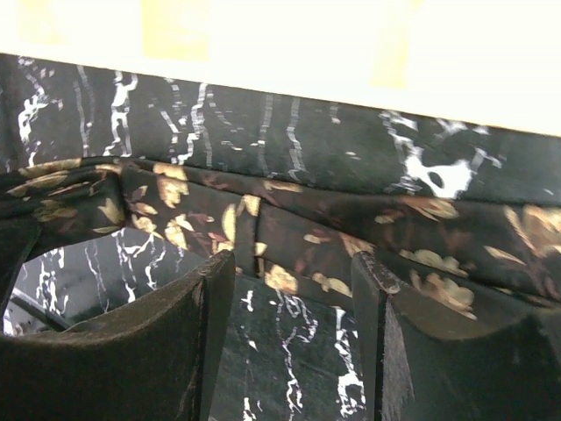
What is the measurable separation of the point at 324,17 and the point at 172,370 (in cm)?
15.6

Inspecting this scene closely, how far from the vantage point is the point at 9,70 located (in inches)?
13.52

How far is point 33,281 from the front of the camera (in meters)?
0.441

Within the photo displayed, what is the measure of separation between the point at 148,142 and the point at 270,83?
15.2cm

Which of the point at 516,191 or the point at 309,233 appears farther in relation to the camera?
the point at 309,233

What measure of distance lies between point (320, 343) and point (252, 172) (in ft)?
0.366

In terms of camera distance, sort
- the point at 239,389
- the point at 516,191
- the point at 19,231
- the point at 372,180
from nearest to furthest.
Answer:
the point at 516,191
the point at 372,180
the point at 19,231
the point at 239,389

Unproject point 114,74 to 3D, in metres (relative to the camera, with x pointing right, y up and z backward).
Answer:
(-0.113, 0.093, -0.269)

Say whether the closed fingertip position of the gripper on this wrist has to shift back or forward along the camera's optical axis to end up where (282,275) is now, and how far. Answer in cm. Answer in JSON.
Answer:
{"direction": "forward", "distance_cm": 6.8}

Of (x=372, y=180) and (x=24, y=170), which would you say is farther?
(x=24, y=170)

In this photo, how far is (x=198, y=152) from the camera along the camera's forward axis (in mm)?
244

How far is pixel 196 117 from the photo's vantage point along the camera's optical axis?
238mm

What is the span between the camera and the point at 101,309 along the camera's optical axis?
0.373 metres

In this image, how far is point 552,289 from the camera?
149 millimetres

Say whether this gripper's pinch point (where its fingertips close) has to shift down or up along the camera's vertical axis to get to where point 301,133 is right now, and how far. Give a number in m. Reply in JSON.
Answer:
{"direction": "up", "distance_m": 0.059}

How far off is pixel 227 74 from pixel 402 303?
0.367 ft

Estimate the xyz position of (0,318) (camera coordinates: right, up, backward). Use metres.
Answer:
(-0.155, -0.060, -0.222)

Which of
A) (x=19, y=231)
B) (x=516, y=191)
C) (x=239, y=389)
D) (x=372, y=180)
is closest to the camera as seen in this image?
(x=516, y=191)

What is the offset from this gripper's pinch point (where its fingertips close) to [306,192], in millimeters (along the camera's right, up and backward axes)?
(10, 28, -49)

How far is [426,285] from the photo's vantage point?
0.171 meters

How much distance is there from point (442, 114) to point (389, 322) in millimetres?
69

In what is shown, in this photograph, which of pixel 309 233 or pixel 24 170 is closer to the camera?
pixel 309 233

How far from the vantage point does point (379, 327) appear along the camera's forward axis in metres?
0.087

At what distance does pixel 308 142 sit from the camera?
0.652 feet

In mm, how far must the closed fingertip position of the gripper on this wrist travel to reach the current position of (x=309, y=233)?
53

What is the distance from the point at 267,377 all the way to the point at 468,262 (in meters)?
0.168

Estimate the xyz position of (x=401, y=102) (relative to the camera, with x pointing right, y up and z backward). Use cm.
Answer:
(3.9, 3.5, -11.8)
